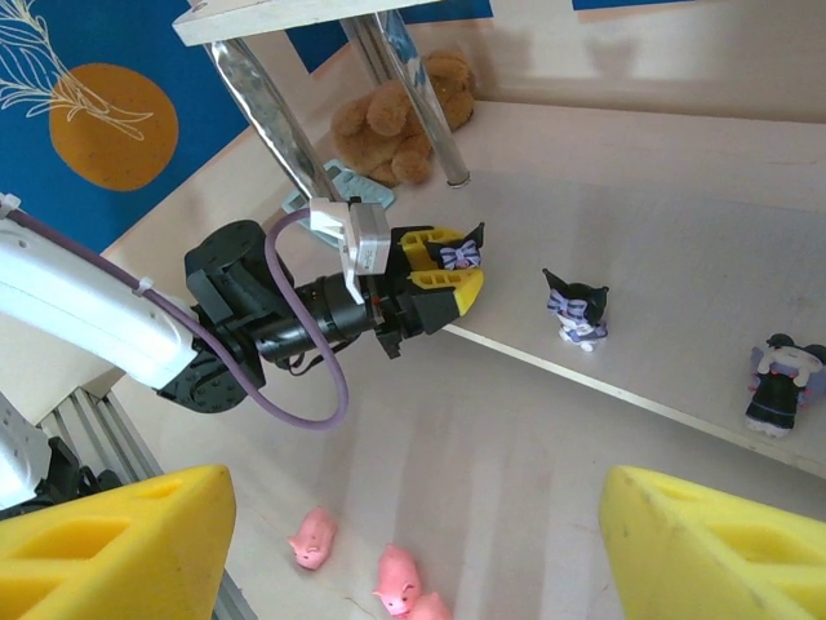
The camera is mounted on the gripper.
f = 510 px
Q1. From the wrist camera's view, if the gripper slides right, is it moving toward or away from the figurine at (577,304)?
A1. toward

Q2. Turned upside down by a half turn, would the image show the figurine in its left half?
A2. yes

